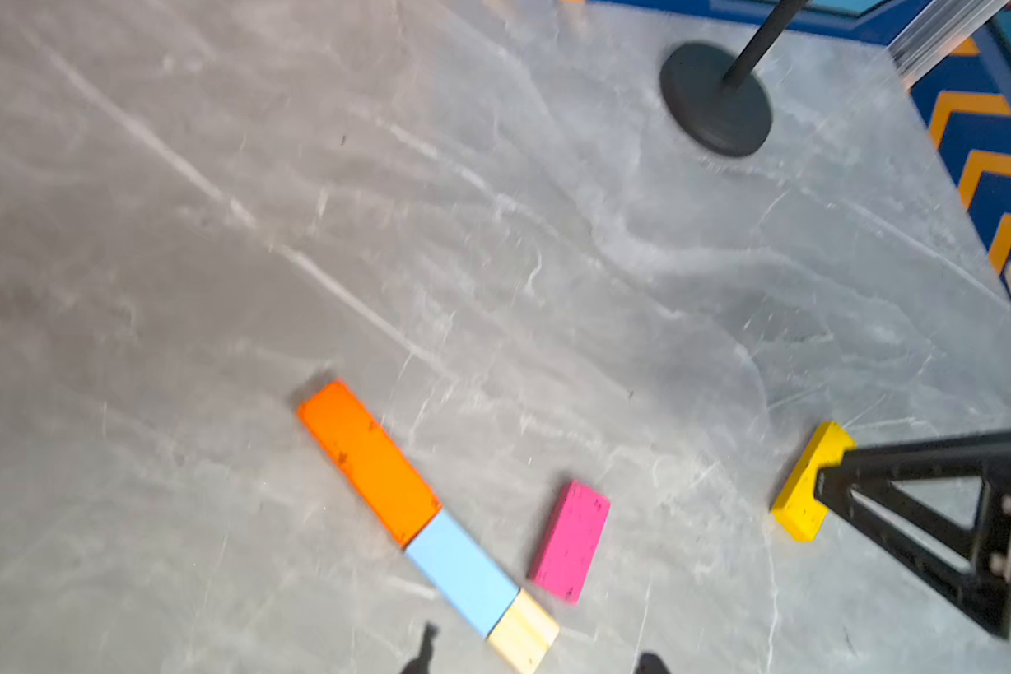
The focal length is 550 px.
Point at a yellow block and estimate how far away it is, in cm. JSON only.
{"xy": [798, 509], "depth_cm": 38.6}
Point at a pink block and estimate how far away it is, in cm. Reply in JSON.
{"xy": [562, 564], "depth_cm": 31.5}
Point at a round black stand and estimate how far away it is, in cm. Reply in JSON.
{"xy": [727, 115], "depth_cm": 50.1}
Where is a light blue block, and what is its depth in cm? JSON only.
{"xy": [468, 578], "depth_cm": 29.5}
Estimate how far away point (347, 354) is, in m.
0.327
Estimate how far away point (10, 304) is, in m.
0.277
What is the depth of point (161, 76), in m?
0.345
